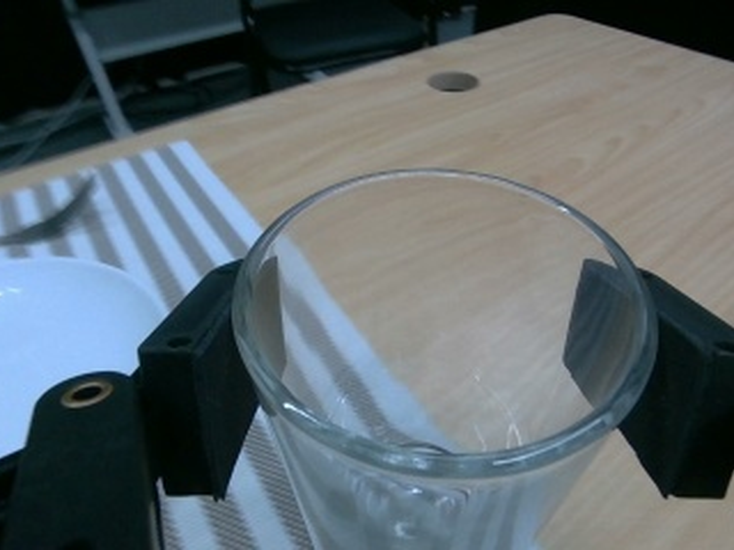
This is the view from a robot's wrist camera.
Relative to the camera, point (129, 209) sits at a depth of 334 mm.
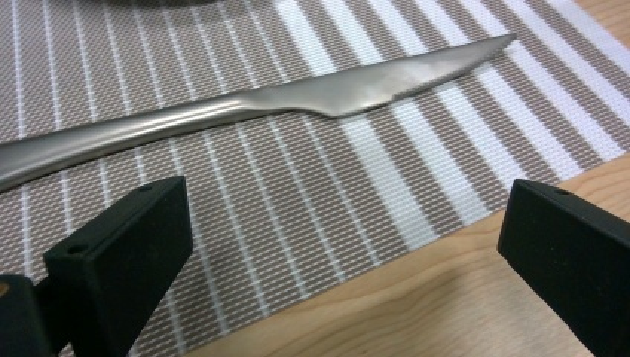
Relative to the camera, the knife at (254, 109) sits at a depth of 122 mm.
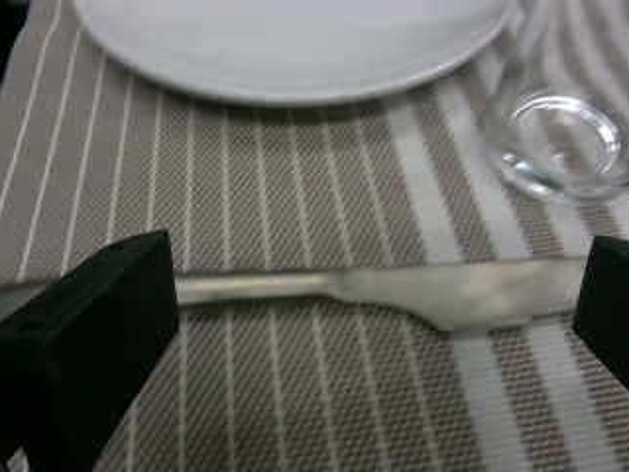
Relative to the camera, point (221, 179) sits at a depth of 149 mm.
